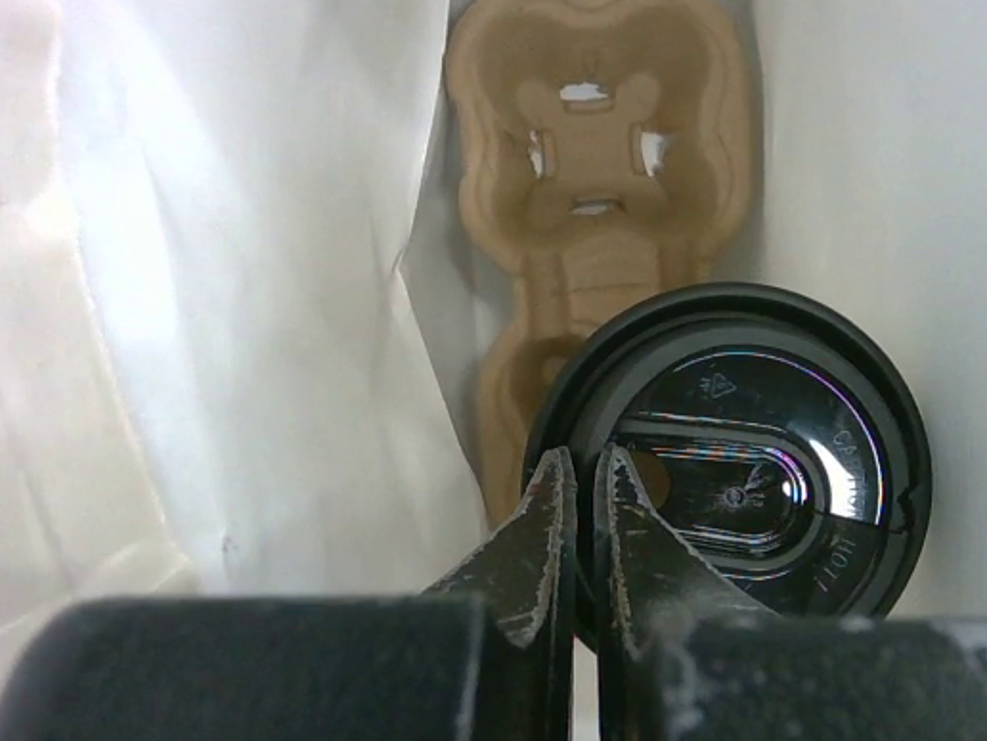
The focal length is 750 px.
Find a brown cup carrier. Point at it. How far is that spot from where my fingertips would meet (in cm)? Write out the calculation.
Where the fingertips would meet: at (590, 466), depth ≈ 14.9 cm
Brown cup carrier: at (580, 71), depth ≈ 26.0 cm
Ahead = object depth − fingertip depth = 26.0 − 14.9 = 11.1 cm
Right of the fingertips ≈ -0.5 cm
Down from the fingertips ≈ -12.3 cm
Distance = √(ahead² + right² + down²) = √(11.1² + (-0.5)² + (-12.3)²) = 16.6 cm
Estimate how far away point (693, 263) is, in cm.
26.7
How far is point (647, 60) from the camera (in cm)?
26.0
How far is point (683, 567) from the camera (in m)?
0.09
